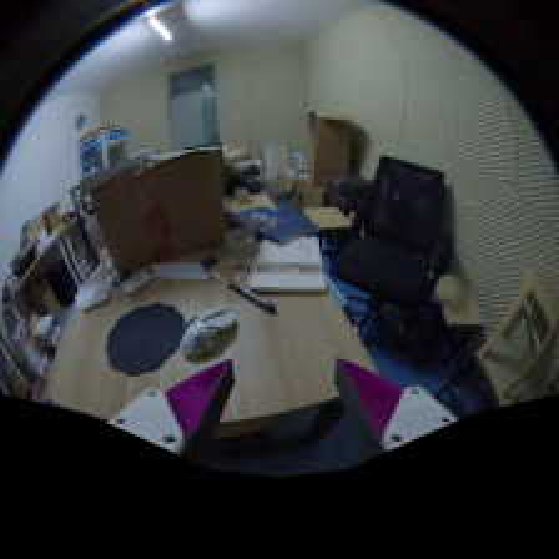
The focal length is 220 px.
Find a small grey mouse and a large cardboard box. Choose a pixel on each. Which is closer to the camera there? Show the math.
Small grey mouse: at (213, 328), depth: about 38.1 cm
Large cardboard box: at (155, 205), depth: about 53.4 cm
Comparison: 38.1 < 53.4
Answer: small grey mouse
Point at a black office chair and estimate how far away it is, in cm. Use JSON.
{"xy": [395, 238], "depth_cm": 121.3}
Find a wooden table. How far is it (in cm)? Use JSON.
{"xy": [275, 338], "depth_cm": 40.1}
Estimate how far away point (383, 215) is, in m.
1.228
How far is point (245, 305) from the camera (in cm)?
47.4
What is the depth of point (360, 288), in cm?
100.6
